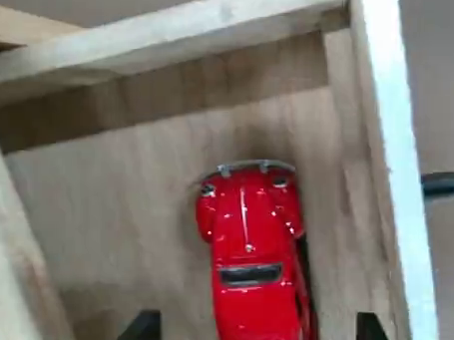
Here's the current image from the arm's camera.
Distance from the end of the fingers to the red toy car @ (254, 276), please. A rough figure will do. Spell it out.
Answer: two centimetres
